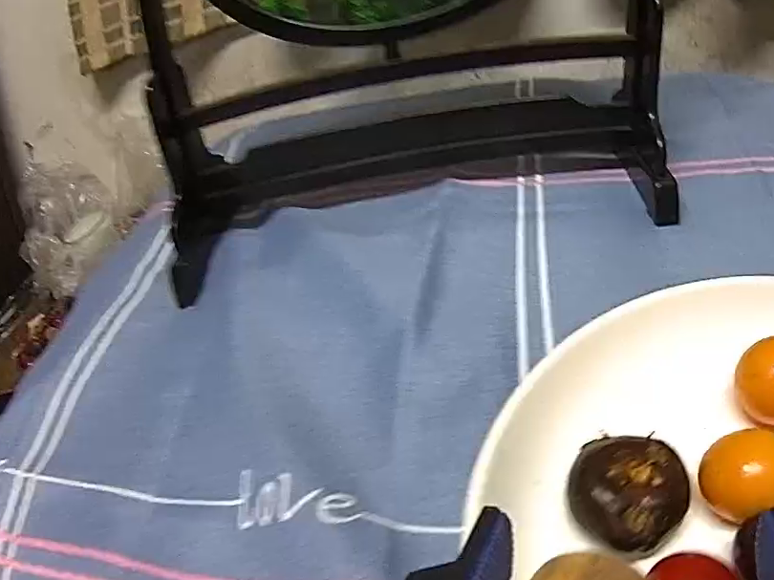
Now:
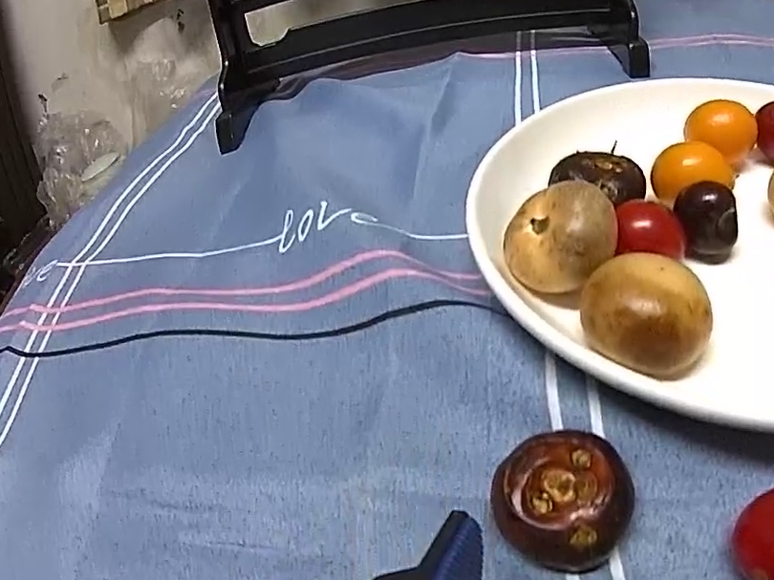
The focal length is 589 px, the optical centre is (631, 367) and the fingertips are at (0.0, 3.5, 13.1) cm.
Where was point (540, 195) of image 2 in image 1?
[562, 571]
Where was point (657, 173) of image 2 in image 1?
[708, 477]
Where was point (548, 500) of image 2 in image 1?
out of view
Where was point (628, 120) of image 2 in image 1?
[660, 345]
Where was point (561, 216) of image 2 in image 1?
out of view
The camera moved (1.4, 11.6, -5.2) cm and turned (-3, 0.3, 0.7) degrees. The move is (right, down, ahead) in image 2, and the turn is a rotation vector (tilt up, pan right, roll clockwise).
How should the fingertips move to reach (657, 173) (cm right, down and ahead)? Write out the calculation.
Match in image 1: (708, 477)
Lens distortion: small
Without the rotation = (708, 477) rotated by (3, -0.3, -0.7) degrees = (705, 444)
Disparity in y = 444 - 173 = 271 px
Pixels from centre = 444 - 367 = 77 px
Depth = (focal length · move down - pixels from centre · move ahead) / disparity = (589 · 11.6 - 77 · (-5.2)) / 271 = (6832.4 - (-400.4)) / 271 = 7232.8 / 271 = 26.7 cm
Right of the camera ≈ 1.3 cm
Down from the camera ≈ -9.2 cm
Offset = (right, down, depth) - fingertips = (1.3, -9.2, 26.7) - (0.0, 3.5, 13.1) = (1.3, -12.7, 13.6) cm
Would the fingertips close on that exact spot? no
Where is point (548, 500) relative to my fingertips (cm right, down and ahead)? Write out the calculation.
Match in image 1: out of view, so can't triangulate
Depth by eye ≈ 15.8 cm
Right of the camera = (x - centre x) · depth / focal length = (548 - 631) · 15.8 / 589 = -2.2 cm
Down from the camera = (y - centre y) · depth / focal length = (500 - 367) · 15.8 / 589 = 3.6 cm
Offset = (right, down, depth) - fingertips = (-2.2, 3.6, 15.8) - (0.0, 3.5, 13.1) = (-2.2, 0.1, 2.7) cm
Would the fingertips close on that exact spot? no
